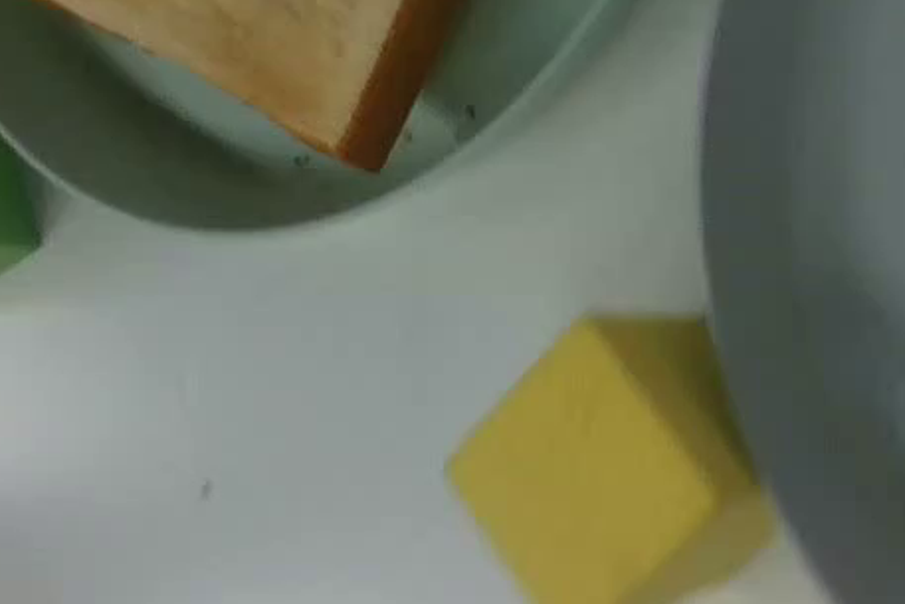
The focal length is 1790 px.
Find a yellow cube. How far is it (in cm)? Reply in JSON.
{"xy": [599, 472], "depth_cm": 27.0}
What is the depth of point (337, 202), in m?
0.33
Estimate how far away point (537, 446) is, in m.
0.28
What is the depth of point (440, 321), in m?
0.33
